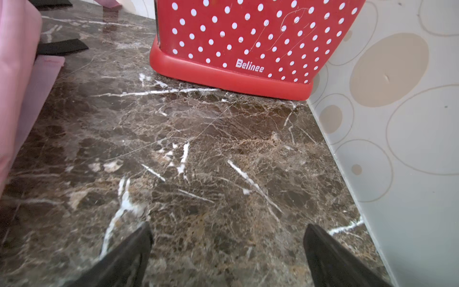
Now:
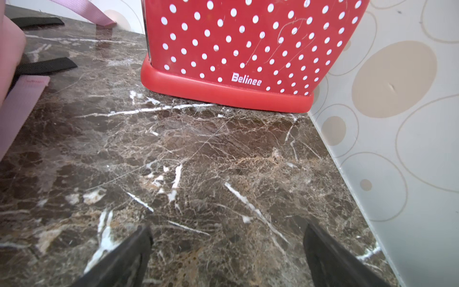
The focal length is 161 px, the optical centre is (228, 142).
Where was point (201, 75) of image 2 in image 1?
[207, 60]
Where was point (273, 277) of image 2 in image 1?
[268, 238]
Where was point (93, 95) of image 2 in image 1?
[105, 76]
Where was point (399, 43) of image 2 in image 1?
[397, 34]
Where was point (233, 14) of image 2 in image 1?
[239, 2]
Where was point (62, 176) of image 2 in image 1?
[84, 148]
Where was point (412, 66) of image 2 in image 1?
[407, 57]
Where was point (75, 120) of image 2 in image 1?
[91, 98]
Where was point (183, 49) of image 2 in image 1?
[191, 35]
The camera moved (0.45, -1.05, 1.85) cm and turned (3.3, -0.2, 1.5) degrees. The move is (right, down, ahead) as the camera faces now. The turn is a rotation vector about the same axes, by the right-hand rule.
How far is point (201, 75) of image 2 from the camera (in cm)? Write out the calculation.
In image 1: (207, 60)
Lens distortion: small, but non-square pixels can throw off triangulation
Depth by eye ≈ 21.3 cm
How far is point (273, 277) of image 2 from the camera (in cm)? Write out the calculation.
In image 1: (268, 238)
Lens distortion: small, but non-square pixels can throw off triangulation
Depth by eye ≈ 14.5 cm
